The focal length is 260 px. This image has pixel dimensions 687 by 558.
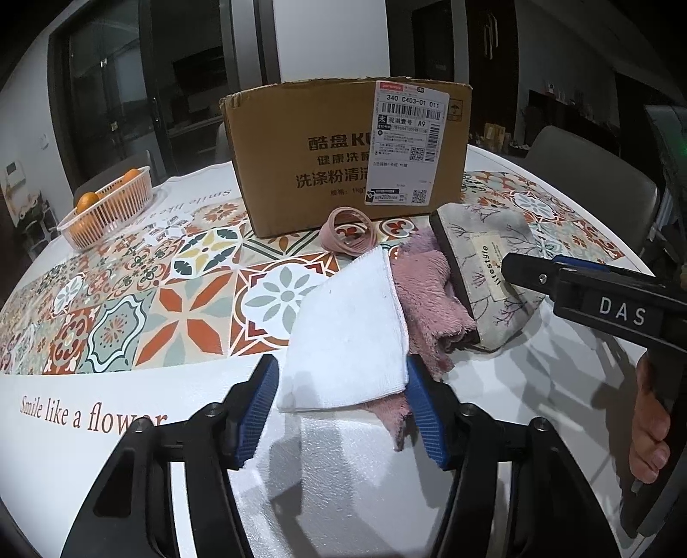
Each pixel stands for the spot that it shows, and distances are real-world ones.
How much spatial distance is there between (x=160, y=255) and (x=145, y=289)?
0.064m

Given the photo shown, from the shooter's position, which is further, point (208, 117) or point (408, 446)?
point (208, 117)

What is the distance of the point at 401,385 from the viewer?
0.109 m

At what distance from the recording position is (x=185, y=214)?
351mm

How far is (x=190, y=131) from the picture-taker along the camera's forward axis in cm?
242.9

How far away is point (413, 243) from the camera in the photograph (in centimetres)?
17.4

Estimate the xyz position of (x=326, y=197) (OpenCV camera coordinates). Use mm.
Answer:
(-13, -91, 243)

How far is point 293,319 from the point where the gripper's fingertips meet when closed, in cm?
6.5

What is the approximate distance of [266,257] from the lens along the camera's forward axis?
0.791ft

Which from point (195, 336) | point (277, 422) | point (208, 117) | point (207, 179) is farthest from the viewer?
point (208, 117)

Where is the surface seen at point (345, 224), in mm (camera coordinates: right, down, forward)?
(6, -70, 271)

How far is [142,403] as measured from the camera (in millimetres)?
134

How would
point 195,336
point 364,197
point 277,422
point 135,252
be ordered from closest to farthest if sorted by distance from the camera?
point 277,422
point 195,336
point 364,197
point 135,252

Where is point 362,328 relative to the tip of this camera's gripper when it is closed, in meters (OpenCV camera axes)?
(0.011, -0.017, 0.002)

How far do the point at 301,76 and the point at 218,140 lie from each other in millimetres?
834

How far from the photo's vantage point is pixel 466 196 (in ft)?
1.044

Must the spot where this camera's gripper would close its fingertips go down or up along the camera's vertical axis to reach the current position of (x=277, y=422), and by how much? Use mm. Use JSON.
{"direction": "down", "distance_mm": 37}

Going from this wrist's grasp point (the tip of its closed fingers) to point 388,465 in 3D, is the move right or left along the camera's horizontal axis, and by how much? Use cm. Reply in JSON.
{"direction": "right", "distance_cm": 2.4}

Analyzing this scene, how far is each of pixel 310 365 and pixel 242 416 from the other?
7.1 centimetres

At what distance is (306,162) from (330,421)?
20.4 cm

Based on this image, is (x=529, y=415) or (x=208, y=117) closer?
(x=529, y=415)

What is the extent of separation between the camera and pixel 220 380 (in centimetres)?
15.0

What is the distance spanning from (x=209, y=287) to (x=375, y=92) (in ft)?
0.735

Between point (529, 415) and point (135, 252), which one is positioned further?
point (135, 252)

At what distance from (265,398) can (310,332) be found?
0.063 metres

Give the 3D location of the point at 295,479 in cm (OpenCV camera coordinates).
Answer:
(-2.3, 9.3, 10.7)

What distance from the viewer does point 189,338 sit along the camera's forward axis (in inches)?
6.93
